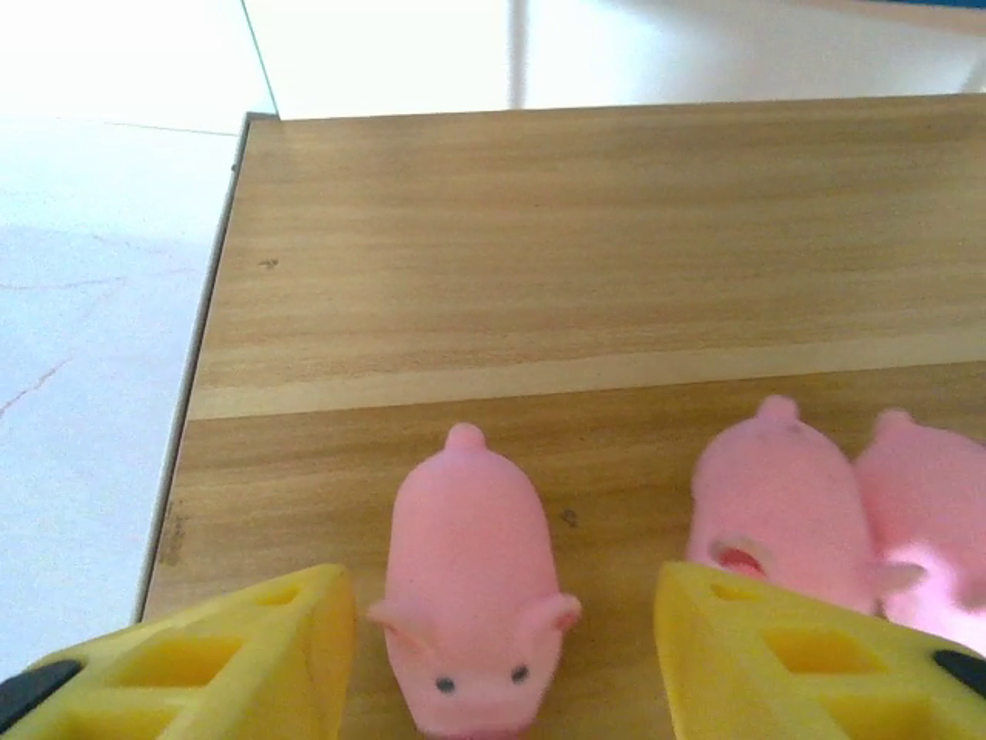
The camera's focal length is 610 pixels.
the pink pig toy at (473, 615) alignment move from the gripper axis (cm; use signs: + is right and up) = (-0.5, -0.1)
measured depth of the pink pig toy at (473, 615) (cm) = 9.2
